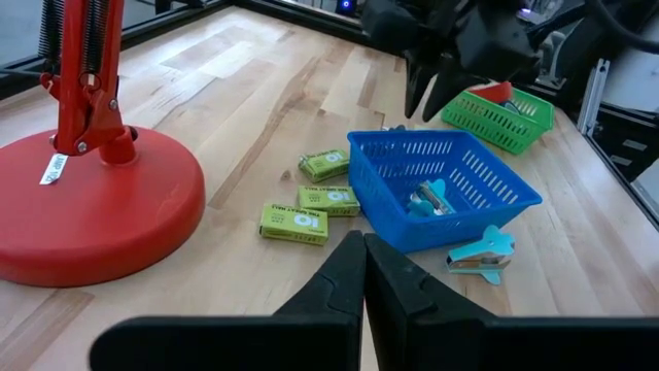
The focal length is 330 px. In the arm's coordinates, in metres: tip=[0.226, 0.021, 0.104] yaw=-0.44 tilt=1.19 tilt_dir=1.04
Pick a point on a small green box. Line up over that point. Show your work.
Small green box: pixel (289, 223)
Where the gripper would land: below the picture
Offset right in the picture ≈ -0.017 m
Offset up in the picture ≈ 0.133 m
Picture right, in the arm's axes = (cos(yaw), sin(yaw)) = (cos(-0.44), sin(-0.44)) = (0.905, -0.426)
Picture up, in the arm's axes = (-sin(yaw), cos(yaw)) = (0.426, 0.905)
Move = offset right × picture right + offset up × picture up = -0.017 × (0.905, -0.426) + 0.133 × (0.426, 0.905) = (0.041, 0.128) m
Target = tip + move = (0.226, 0.021) + (0.041, 0.128) = (0.267, 0.149) m
Distance to move = √(0.041² + 0.128²) = 0.134 m
Already lined up (within 0.02 m)? 0.134 ≥ 0.02, so no
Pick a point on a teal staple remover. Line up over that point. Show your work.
Teal staple remover: pixel (481, 258)
Where the gripper would land: below the picture
Offset right in the picture ≈ 0.164 m
Offset up in the picture ≈ 0.119 m
Picture right, in the arm's axes = (cos(yaw), sin(yaw)) = (cos(-0.44), sin(-0.44)) = (0.905, -0.426)
Picture up, in the arm's axes = (-sin(yaw), cos(yaw)) = (0.426, 0.905)
Move = offset right × picture right + offset up × picture up = 0.164 × (0.905, -0.426) + 0.119 × (0.426, 0.905) = (0.199, 0.038) m
Target = tip + move = (0.226, 0.021) + (0.199, 0.038) = (0.425, 0.059) m
Distance to move = √(0.199² + 0.038²) = 0.203 m
Already lined up (within 0.02 m)? 0.203 ≥ 0.02, so no
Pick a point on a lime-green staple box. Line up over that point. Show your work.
Lime-green staple box: pixel (323, 165)
Where the gripper would land: below the picture
Offset right in the picture ≈ 0.011 m
Offset up in the picture ≈ 0.220 m
Picture right, in the arm's axes = (cos(yaw), sin(yaw)) = (cos(-0.44), sin(-0.44)) = (0.905, -0.426)
Picture up, in the arm's axes = (-sin(yaw), cos(yaw)) = (0.426, 0.905)
Move = offset right × picture right + offset up × picture up = 0.011 × (0.905, -0.426) + 0.220 × (0.426, 0.905) = (0.104, 0.194) m
Target = tip + move = (0.226, 0.021) + (0.104, 0.194) = (0.330, 0.215) m
Distance to move = √(0.104² + 0.194²) = 0.220 m
Already lined up (within 0.02 m)? 0.220 ≥ 0.02, so no
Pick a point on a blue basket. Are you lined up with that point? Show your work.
Blue basket: pixel (399, 159)
Where the gripper would land: below the picture
Offset right in the picture ≈ 0.091 m
Offset up in the picture ≈ 0.226 m
Picture right, in the arm's axes = (cos(yaw), sin(yaw)) = (cos(-0.44), sin(-0.44)) = (0.905, -0.426)
Picture up, in the arm's axes = (-sin(yaw), cos(yaw)) = (0.426, 0.905)
Move = offset right × picture right + offset up × picture up = 0.091 × (0.905, -0.426) + 0.226 × (0.426, 0.905) = (0.179, 0.166) m
Target = tip + move = (0.226, 0.021) + (0.179, 0.166) = (0.405, 0.187) m
Distance to move = √(0.179² + 0.166²) = 0.244 m
Lined up (within 0.02 m)? 0.244 ≥ 0.02, so no
